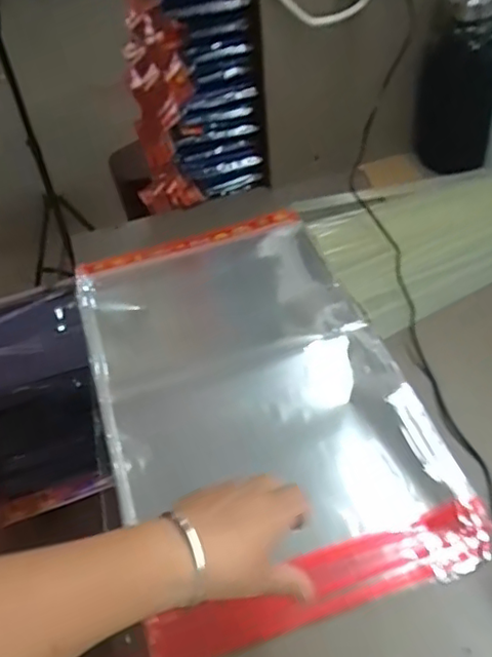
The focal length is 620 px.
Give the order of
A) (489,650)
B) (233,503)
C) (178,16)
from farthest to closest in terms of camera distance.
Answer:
(178,16)
(489,650)
(233,503)

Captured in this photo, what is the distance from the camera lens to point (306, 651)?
49.5 cm

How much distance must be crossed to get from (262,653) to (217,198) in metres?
0.624

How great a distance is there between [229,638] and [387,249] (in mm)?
476

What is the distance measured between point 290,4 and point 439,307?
388 millimetres

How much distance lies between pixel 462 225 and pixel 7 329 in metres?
0.935

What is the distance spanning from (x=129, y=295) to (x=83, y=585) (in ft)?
1.543

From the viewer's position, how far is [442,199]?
83.2 centimetres

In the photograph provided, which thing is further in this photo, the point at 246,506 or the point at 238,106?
the point at 238,106

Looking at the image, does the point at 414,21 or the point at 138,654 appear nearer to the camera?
the point at 414,21

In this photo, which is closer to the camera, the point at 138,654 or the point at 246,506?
the point at 246,506

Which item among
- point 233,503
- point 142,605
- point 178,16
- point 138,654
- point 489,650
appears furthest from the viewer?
point 138,654

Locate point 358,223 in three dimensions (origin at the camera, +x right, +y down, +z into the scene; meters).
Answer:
(0.146, -0.138, 0.809)

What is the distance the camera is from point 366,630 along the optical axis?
1.643ft

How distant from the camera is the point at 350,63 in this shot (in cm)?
77.8

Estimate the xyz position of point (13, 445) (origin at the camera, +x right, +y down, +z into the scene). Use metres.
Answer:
(-0.460, 0.230, 1.203)

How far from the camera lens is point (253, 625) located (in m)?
0.505

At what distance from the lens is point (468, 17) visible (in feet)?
2.409

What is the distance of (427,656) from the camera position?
1.597ft

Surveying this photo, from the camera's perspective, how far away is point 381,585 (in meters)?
0.520

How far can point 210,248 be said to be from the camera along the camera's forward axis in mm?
827

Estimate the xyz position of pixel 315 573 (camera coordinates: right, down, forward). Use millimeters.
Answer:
(57, 204, 525)

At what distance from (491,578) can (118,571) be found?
32.0 centimetres
